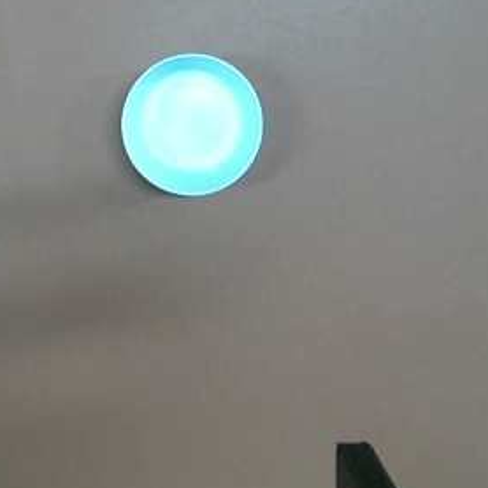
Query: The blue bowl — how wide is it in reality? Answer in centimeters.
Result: about 12.5 cm
